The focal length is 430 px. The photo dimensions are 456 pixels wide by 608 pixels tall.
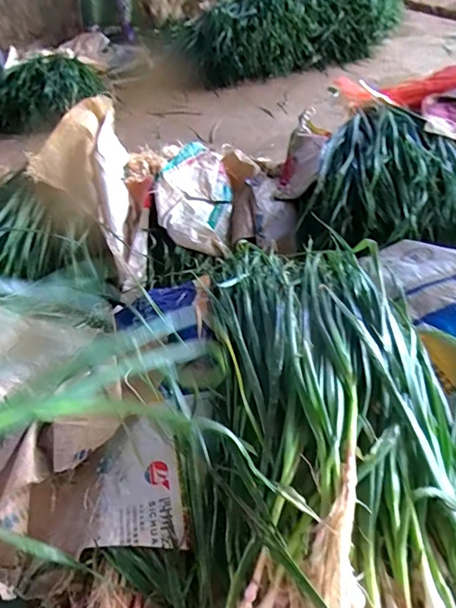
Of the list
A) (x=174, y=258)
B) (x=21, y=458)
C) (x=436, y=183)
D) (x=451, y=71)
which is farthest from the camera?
(x=451, y=71)

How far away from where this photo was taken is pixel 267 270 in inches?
33.45

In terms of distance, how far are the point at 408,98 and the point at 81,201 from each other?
1.002m

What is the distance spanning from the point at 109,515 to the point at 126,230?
77.1 cm

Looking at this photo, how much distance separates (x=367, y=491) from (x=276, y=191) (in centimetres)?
94.0

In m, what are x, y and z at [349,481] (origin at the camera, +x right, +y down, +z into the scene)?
(0.130, 0.190, 0.464)

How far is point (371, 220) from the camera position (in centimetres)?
98.9

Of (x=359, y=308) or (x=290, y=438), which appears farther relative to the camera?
(x=359, y=308)

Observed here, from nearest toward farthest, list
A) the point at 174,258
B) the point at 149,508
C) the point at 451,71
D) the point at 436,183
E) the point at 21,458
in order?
the point at 149,508
the point at 21,458
the point at 436,183
the point at 174,258
the point at 451,71

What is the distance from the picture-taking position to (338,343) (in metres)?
0.605

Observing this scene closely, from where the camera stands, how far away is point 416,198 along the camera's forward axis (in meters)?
0.950

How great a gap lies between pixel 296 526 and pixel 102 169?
0.938m

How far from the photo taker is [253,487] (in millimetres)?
499

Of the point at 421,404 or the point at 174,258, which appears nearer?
the point at 421,404

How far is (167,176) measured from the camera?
4.024 ft

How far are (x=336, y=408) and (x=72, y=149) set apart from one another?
1001 mm

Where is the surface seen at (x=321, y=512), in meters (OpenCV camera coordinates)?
(0.100, 0.224, 0.466)

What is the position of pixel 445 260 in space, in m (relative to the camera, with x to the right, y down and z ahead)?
(0.419, -0.083, 0.836)

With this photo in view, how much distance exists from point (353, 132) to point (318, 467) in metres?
0.935

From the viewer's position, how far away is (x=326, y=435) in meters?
0.501

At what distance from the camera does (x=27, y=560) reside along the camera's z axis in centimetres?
56.0

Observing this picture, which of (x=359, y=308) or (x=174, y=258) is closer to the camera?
(x=359, y=308)

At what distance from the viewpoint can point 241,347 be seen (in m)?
0.639
